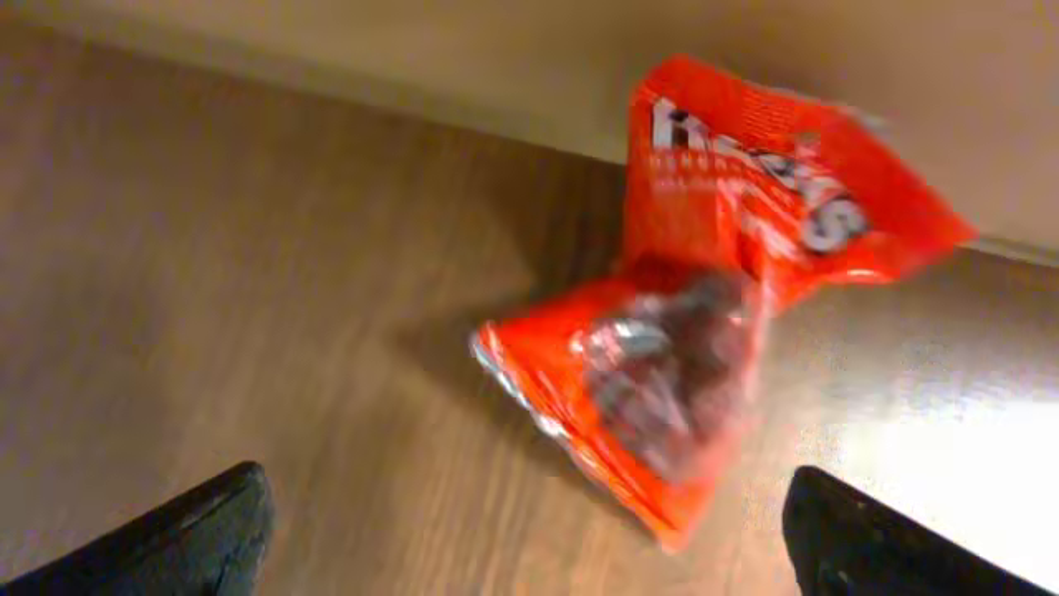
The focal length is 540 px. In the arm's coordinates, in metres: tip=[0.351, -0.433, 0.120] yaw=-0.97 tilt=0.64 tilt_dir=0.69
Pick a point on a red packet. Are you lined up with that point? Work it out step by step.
Red packet: at (778, 207)
Spot straight below the gripper: (547, 447)
Offset right in the image ≈ 0.077 m
Offset up in the image ≈ 0.078 m
Image right, in the arm's axes = (cos(yaw), sin(yaw)) = (cos(-0.97), sin(-0.97)) = (0.565, -0.825)
Image up, in the arm's axes = (-sin(yaw), cos(yaw)) = (0.825, 0.565)
Move = offset right × image right + offset up × image up = 0.077 × (0.565, -0.825) + 0.078 × (0.825, 0.565) = (0.108, -0.019) m
Target = tip + move = (0.351, -0.433) + (0.108, -0.019) = (0.459, -0.452) m
Distance to move = √(0.108² + (-0.019)²) = 0.110 m
Lined up (within 0.02 m)? 0.110 ≥ 0.02, so no
